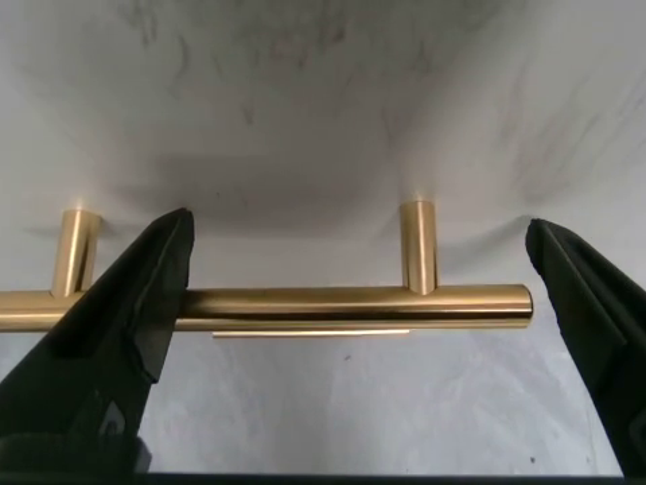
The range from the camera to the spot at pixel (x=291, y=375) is 487 mm.
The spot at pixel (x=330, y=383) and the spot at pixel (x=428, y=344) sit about 118 mm from each other.
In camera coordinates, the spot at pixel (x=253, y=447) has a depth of 470 mm.
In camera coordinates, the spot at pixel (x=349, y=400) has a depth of 477 mm.
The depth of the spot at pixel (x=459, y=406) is 473 mm.
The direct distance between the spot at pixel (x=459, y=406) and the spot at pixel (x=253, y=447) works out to 226 mm.
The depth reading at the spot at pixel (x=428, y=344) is 491 mm.
